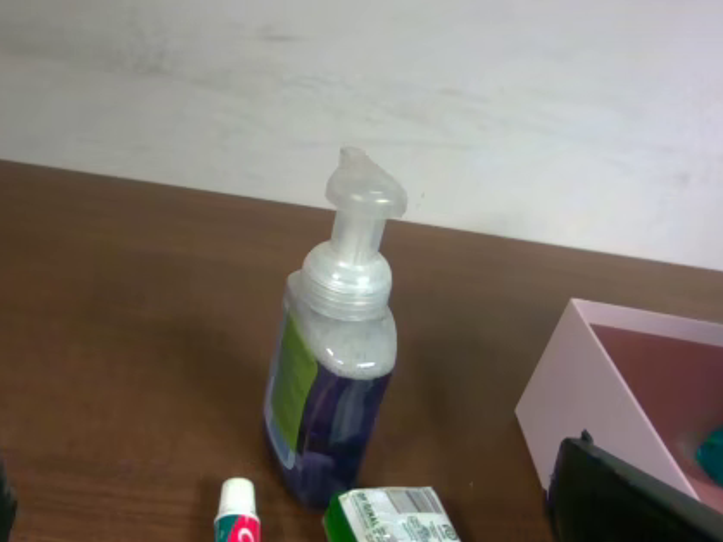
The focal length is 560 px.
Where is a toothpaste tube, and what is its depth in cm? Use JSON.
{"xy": [235, 522], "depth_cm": 25.0}
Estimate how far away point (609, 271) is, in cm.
59.8
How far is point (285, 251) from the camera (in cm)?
53.1
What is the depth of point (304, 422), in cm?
26.4
